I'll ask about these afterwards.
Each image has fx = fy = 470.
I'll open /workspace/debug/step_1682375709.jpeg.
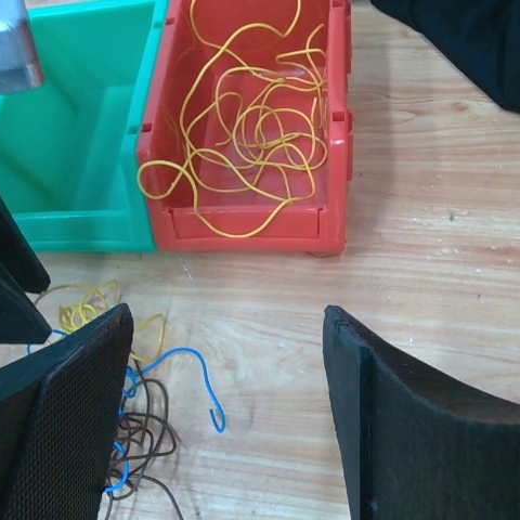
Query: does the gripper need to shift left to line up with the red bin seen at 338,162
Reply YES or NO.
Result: NO
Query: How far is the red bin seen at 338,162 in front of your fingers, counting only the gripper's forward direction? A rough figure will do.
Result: ~12 cm
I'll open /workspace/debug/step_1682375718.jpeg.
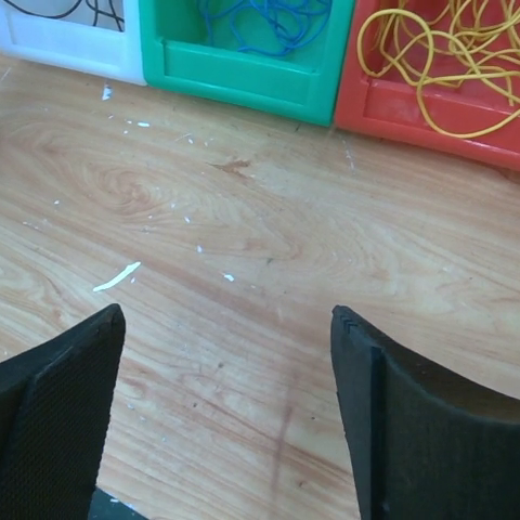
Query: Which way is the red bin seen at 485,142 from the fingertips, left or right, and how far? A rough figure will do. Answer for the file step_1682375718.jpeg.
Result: 12 cm right
